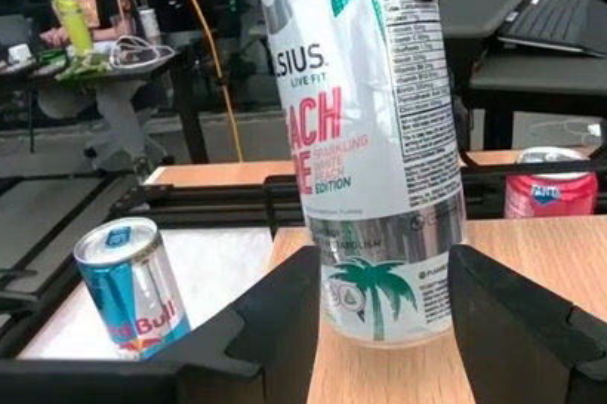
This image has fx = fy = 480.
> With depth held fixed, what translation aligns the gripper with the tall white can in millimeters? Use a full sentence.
To center the tall white can on the tool axis, the gripper moves 1 mm to the left and 20 mm up.
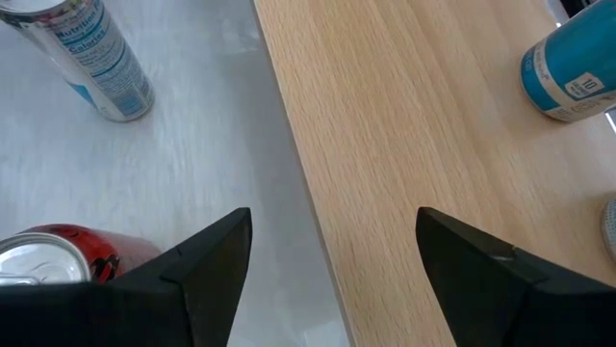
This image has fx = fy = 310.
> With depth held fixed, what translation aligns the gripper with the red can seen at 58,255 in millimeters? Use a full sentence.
To center the red can seen at 58,255 on the tool axis, the gripper moves 127 mm to the left and 32 mm down.
